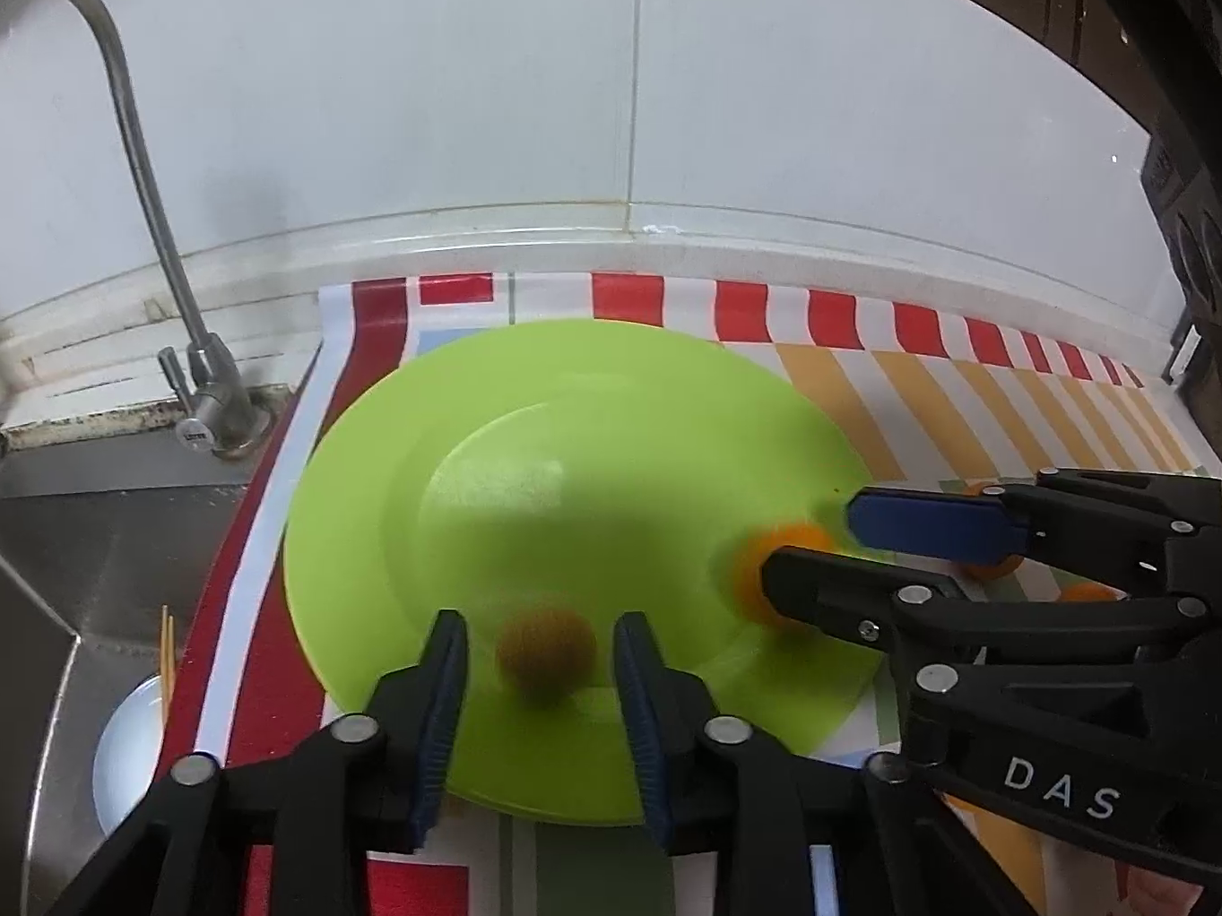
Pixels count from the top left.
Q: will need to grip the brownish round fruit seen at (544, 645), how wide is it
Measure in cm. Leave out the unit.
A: 2.9
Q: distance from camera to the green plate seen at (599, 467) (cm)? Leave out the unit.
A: 21.7
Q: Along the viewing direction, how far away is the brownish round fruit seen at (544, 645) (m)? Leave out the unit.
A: 0.151
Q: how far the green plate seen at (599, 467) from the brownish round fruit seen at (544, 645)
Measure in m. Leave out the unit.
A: 0.087
